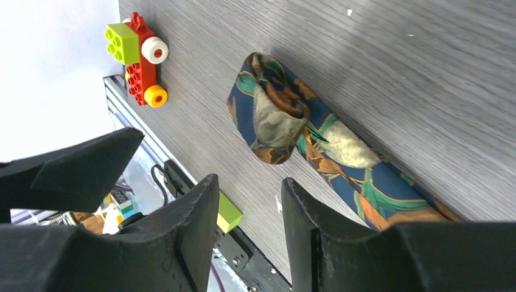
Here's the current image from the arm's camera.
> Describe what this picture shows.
A black gripper is held over a crumpled, patterned cloth on a grey wood-grain surface, with colourful toy bricks and dark items off to the left.
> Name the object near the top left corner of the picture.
It is a toy vehicle made of building bricks.
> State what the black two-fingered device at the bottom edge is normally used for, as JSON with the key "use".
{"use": "gripping and picking up objects"}
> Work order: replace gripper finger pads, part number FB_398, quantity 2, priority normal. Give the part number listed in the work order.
The part number is FB_398.
> Are the jaws nearer the point at (272,115) or the small brick toy at (143,55)? Reply in plain English.
Weighing the point at (272,115) against the small brick toy at (143,55), the one closer to the hand is the point at (272,115).
